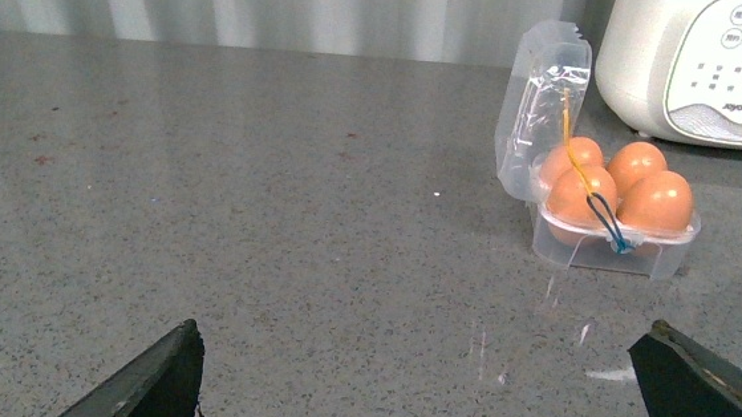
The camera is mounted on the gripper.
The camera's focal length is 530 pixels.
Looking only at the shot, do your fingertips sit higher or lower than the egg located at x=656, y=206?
lower

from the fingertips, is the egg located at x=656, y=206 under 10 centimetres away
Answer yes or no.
no

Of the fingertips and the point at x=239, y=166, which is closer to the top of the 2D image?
the point at x=239, y=166

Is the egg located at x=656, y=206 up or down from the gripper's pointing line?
down

